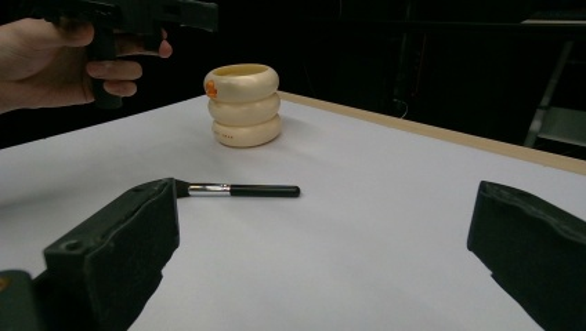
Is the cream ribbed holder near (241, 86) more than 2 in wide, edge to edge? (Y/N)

Y

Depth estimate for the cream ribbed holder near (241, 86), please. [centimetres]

37.9

